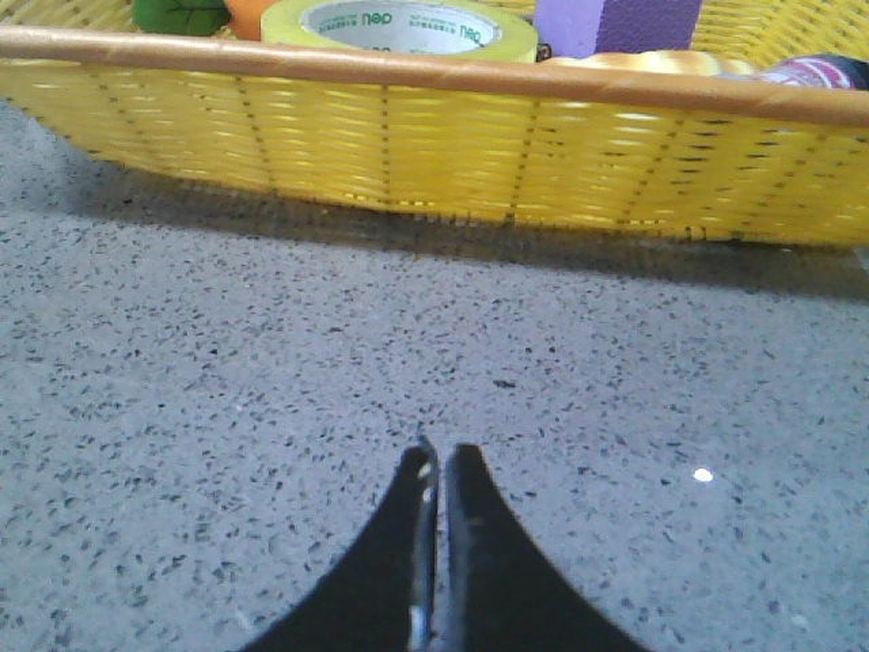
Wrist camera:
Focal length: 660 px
Along the approach direction, how far is the tape seen at (402, 27) past the fingertips? Reply in plain English.
To be level with the tape seen at (402, 27), the gripper must still advance 23.8cm.

Could you work out how far sideways the hand has to go to line up with the yellow basket seen at (448, 151)? Reply in plain English.
Measured sideways from the fingers, the position of the yellow basket seen at (448, 151) is 0.4cm right.

L/R offset to the tape seen at (402, 27) from the tips? Reply in plain English.
The lateral move that lines the hand up with the tape seen at (402, 27) is 1.5cm left.

how much further does the gripper need to advance to be level with the yellow basket seen at (448, 151)
Reply in plain English.
Only counting the approach direction, the yellow basket seen at (448, 151) is forward of the fingertip plane by 12.3cm.

The tape seen at (402, 27) - up or down from the tool axis in the wrist image? Reply in plain English.
In my own camera frame, to point at the tape seen at (402, 27) I have to go up.

Please report the up or down distance, in the wrist camera image, between the gripper's pointing line and the yellow basket seen at (448, 151). Reply in plain English.
The gripper's vertical error to the yellow basket seen at (448, 151), expressed in its own frame, is 4.4cm up.

